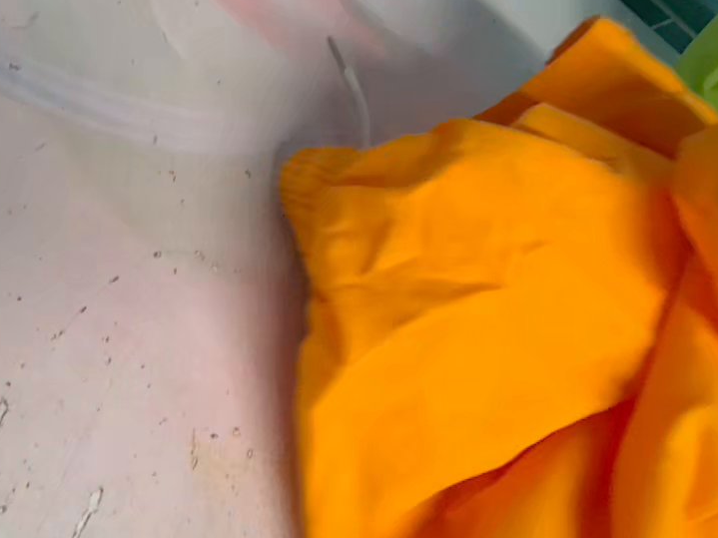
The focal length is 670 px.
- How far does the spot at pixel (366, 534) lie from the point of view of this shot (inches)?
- About 11 in.
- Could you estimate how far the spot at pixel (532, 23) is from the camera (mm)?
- About 556 mm.
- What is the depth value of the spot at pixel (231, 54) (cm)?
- About 31 cm.
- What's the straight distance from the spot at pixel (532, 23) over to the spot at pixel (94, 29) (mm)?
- About 394 mm.
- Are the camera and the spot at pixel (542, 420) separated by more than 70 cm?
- Nope.
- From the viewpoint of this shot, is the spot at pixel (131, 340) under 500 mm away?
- Yep.
